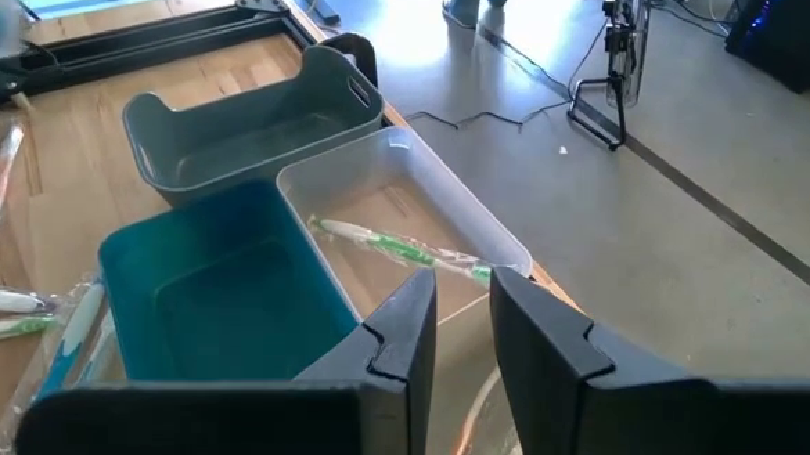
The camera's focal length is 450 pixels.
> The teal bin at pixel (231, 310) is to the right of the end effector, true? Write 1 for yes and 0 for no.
0
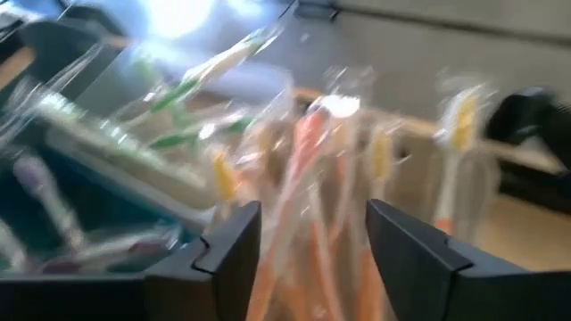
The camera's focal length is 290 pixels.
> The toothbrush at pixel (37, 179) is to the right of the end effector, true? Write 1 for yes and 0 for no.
0
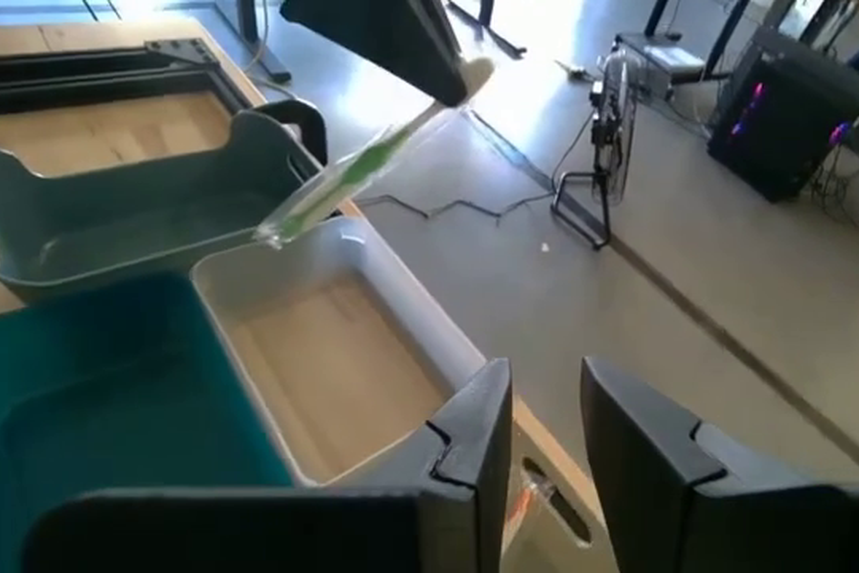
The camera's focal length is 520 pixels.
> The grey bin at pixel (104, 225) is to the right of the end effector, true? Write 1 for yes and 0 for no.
0
